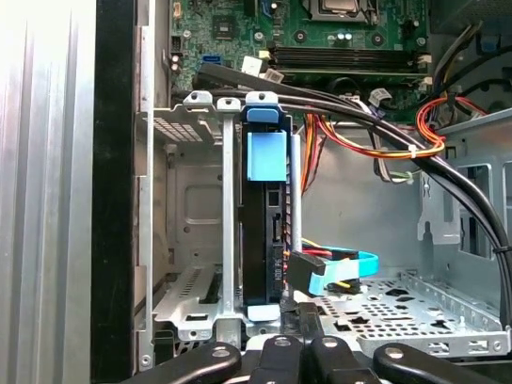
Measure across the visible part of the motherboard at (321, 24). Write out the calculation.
Physical size ≈ 24.4 cm
Edge pixels: (171, 24), (426, 24)
Size in pixels = 426 − 171 = 255 px
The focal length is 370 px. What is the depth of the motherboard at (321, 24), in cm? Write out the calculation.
Depth = focal length × physical size / size in pixels = 370 × 24.4 / 255 = 35.4 cm
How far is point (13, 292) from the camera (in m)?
0.332
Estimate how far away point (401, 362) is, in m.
0.099
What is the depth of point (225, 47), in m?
0.341
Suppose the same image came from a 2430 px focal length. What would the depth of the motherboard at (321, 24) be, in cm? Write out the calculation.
Depth = focal length × physical size / size in pixels = 2430 × 24.4 / 255 = 232.5 cm
